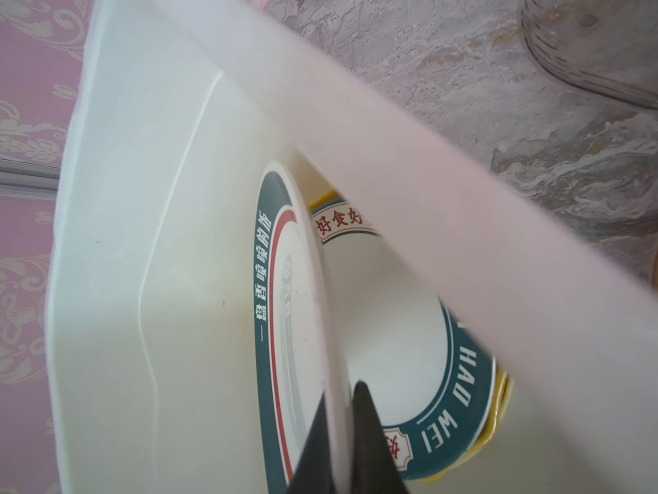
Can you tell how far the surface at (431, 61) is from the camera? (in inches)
8.1 inches
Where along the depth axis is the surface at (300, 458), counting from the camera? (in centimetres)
6.7 centimetres
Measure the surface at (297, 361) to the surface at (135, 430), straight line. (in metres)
0.114 metres
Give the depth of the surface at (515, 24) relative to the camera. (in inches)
6.7 inches
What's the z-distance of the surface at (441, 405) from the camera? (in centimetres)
16.5 centimetres
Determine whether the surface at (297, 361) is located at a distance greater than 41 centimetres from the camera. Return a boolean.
false
